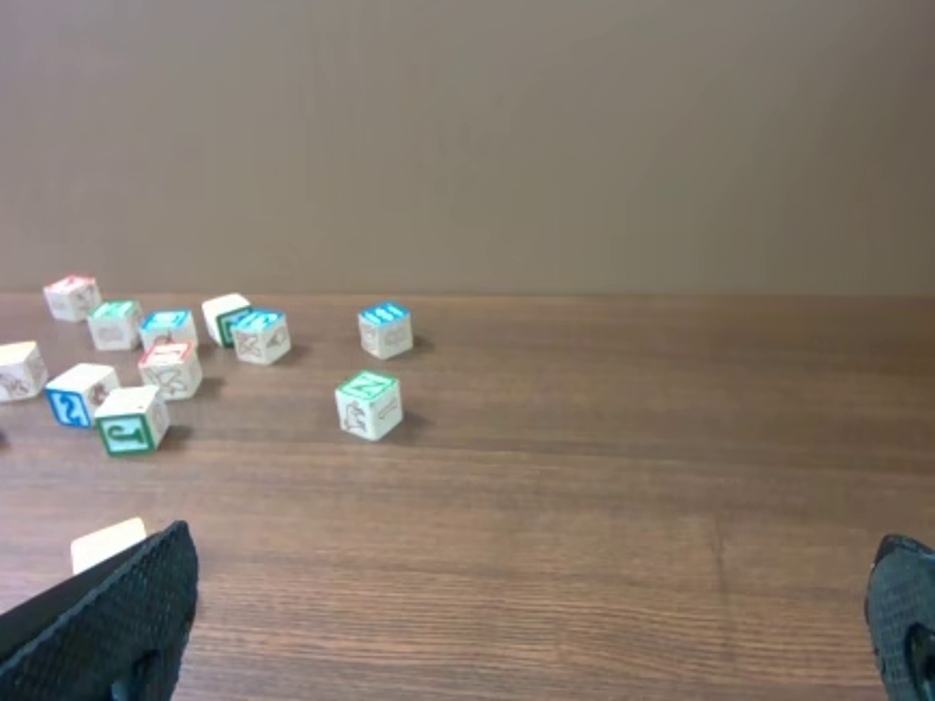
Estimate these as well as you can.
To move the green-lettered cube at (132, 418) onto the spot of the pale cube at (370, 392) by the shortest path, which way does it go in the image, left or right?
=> right
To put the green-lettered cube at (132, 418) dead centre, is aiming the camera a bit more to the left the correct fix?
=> yes
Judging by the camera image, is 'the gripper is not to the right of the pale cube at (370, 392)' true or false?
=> false
